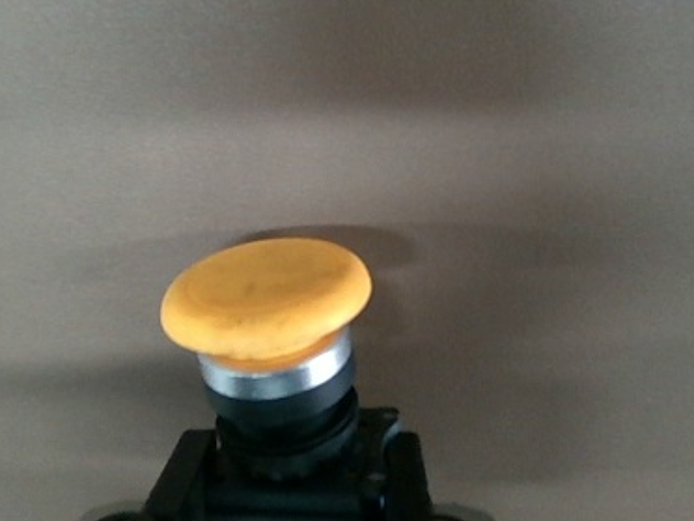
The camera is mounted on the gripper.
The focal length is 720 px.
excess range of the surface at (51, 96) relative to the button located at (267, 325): 25 mm
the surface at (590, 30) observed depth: 134 mm
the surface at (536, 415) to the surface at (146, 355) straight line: 92 mm
